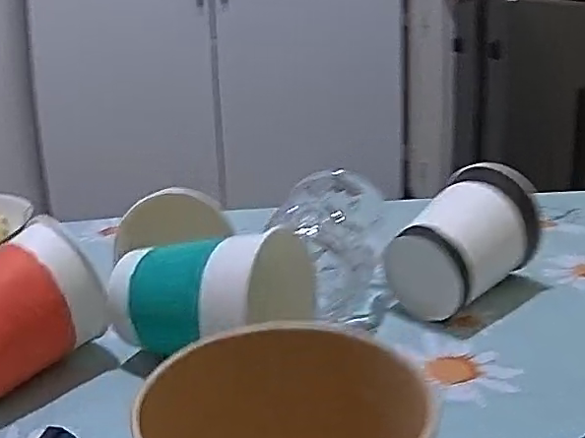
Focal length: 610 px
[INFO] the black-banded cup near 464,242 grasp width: 63mm
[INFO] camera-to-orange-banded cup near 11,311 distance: 260mm
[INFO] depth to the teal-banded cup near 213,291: 266mm
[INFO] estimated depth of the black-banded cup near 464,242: 332mm
